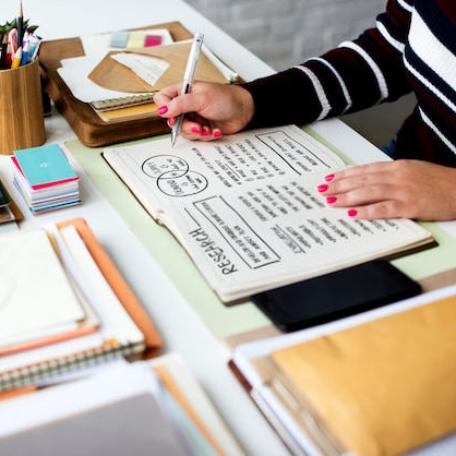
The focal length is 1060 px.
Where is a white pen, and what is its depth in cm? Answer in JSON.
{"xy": [188, 79], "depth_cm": 120.5}
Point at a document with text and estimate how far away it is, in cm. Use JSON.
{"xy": [256, 207], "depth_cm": 109.1}
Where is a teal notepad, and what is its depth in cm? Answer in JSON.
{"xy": [45, 166], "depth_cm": 110.0}
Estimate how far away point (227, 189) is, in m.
1.119
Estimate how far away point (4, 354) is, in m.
0.906
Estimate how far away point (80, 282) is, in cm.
97.8
